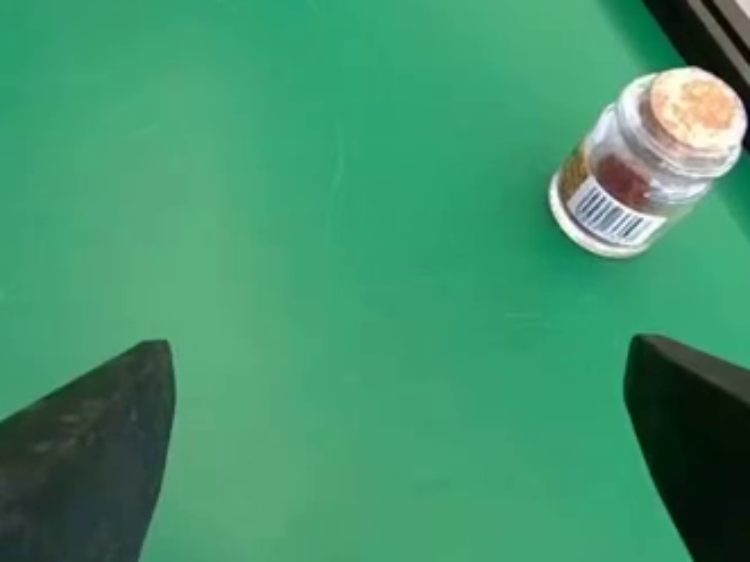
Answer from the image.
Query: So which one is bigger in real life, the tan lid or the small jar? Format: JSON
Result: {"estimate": "small jar"}
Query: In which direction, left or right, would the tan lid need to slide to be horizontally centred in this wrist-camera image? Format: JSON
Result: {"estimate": "left"}
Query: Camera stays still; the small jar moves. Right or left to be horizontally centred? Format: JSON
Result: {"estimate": "left"}
